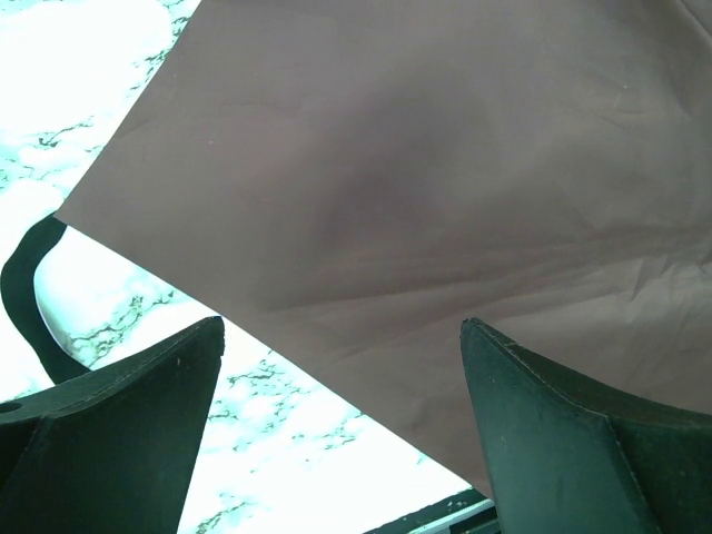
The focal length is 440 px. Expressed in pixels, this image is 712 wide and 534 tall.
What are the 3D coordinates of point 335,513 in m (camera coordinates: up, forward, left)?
(-0.176, 0.315, 0.017)

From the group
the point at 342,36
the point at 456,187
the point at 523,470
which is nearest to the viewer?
the point at 523,470

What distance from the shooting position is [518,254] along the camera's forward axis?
24.6 centimetres

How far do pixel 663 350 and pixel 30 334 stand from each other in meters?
0.378

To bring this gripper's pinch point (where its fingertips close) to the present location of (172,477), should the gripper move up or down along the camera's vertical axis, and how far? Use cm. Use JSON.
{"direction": "down", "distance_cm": 3.4}

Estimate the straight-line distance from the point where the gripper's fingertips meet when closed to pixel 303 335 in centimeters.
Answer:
11.8

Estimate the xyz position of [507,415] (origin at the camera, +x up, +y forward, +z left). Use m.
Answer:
(-0.035, 0.105, -0.036)

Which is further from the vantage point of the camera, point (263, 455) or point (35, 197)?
point (263, 455)

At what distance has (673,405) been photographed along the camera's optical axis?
0.277 metres

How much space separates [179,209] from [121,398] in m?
0.165

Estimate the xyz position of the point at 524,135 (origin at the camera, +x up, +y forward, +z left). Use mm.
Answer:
(71, 225, -86)

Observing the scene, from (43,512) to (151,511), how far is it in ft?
0.118

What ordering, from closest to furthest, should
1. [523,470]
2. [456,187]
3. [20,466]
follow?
1. [20,466]
2. [523,470]
3. [456,187]

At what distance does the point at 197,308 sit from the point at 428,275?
5.43 inches

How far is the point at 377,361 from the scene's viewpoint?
0.268 m

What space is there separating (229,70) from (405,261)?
0.441 ft

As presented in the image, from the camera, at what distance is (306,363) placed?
269 mm

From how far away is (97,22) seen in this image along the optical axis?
20.7 centimetres

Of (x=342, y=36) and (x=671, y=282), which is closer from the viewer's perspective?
(x=342, y=36)

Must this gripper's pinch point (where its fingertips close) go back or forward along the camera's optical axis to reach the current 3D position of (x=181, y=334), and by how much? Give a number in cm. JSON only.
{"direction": "back", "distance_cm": 2.2}

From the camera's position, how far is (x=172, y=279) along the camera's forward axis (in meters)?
0.243

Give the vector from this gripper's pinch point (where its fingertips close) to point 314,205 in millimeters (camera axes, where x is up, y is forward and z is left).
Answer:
(55, 87, 18)

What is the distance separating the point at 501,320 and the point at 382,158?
0.390 ft

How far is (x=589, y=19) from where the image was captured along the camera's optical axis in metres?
0.208

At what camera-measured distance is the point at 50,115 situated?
221mm

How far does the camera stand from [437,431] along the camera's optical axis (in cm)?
28.2

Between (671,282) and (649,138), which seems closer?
(649,138)
